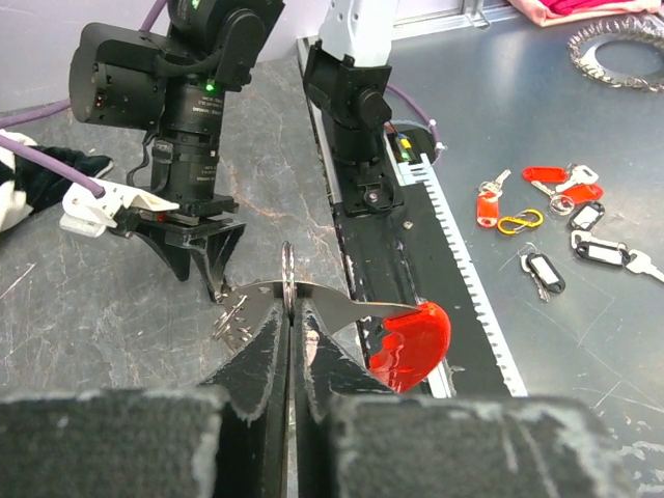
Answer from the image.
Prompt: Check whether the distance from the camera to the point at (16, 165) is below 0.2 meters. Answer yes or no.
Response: No

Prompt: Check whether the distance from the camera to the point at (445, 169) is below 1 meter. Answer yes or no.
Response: Yes

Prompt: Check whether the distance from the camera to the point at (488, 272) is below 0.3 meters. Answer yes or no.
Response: No

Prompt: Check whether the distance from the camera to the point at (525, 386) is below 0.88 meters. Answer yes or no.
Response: Yes

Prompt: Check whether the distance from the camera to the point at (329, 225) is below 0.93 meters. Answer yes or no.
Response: Yes

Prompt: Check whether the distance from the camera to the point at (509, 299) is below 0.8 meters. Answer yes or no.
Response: Yes

